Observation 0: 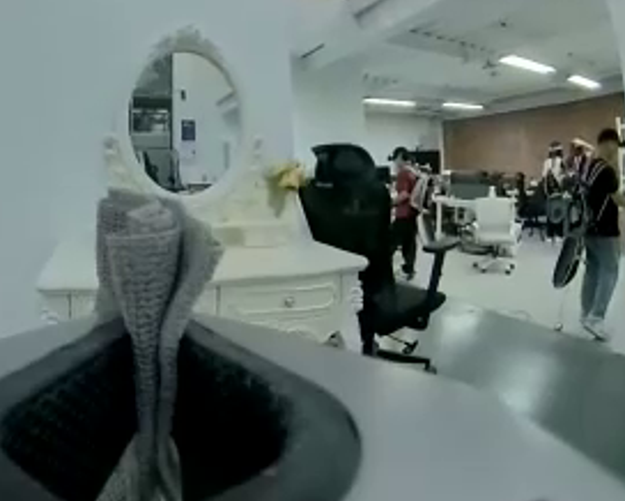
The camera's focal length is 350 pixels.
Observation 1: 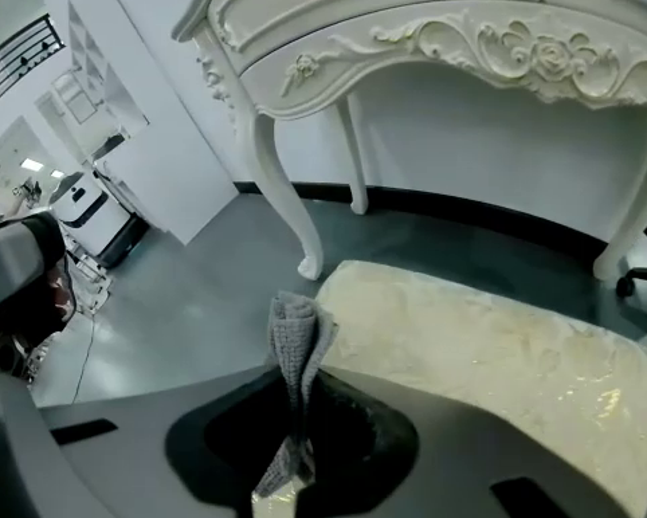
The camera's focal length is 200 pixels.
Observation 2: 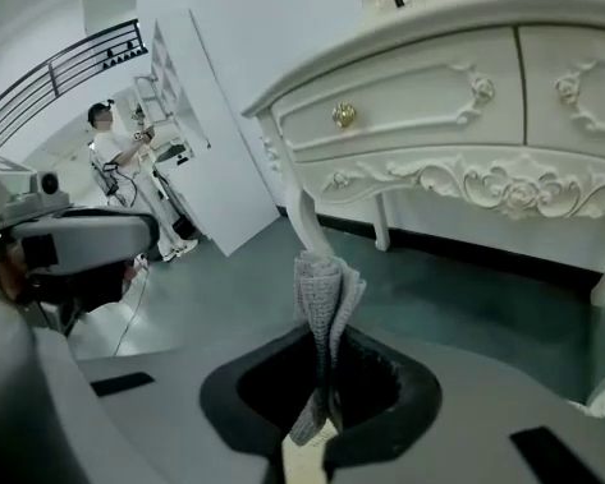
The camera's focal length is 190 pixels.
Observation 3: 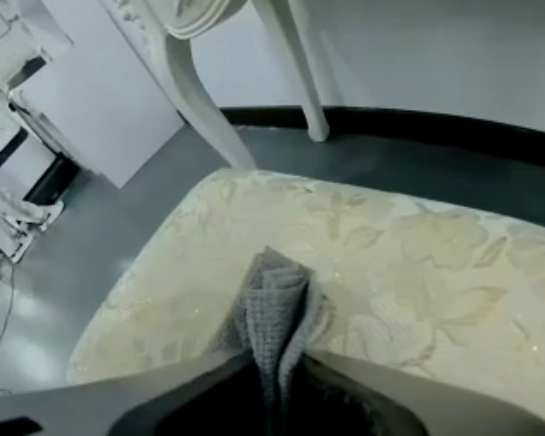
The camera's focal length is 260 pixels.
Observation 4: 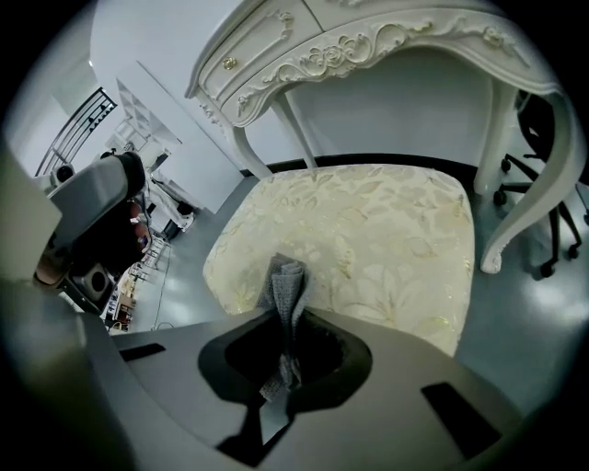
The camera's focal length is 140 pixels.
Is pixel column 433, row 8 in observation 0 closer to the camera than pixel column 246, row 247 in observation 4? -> no
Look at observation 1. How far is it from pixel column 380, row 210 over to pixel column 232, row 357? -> ~0.83 metres
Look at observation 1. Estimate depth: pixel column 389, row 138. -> ~0.61 metres
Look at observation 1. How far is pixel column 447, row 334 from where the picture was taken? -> ~0.11 metres
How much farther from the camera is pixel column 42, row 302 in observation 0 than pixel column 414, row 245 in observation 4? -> 0.62 metres
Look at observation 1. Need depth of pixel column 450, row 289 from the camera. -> ~0.14 metres
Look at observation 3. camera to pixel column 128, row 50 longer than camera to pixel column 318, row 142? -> yes
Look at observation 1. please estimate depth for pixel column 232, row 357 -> ~0.65 metres
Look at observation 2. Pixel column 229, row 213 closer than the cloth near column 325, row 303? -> no
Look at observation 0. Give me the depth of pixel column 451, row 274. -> ~3.95 metres
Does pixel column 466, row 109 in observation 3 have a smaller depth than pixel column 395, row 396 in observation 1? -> no
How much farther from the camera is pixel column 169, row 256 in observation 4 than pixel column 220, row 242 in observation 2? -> 0.28 metres
